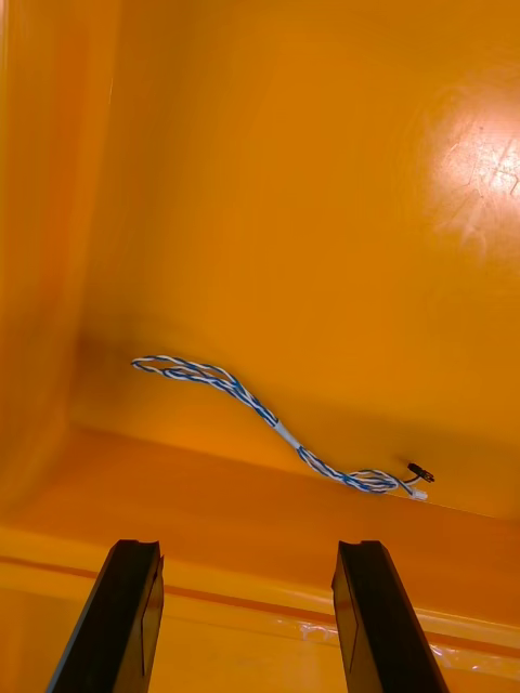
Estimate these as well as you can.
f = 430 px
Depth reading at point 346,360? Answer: Its depth is about 20.7 cm.
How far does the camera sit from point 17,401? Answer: 15.9 cm from the camera.
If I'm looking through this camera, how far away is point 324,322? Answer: The depth is 19.8 cm.
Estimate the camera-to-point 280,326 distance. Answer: Approximately 19.9 cm.
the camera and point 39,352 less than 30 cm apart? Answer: yes
